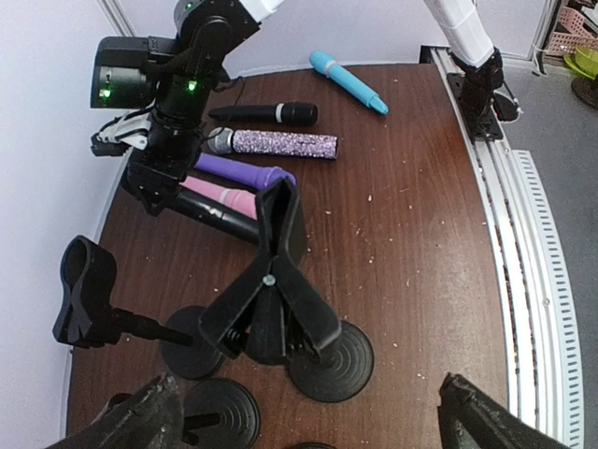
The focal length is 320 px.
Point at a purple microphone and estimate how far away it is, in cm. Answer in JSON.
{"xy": [256, 177], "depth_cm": 48.7}
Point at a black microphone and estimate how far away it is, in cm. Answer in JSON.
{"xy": [297, 114], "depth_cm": 54.4}
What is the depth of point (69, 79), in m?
0.457
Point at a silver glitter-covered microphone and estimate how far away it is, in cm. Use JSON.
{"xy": [227, 140], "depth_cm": 53.4}
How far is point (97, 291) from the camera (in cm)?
22.9
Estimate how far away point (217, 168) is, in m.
0.527
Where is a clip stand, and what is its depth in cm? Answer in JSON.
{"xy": [297, 332], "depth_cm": 10.6}
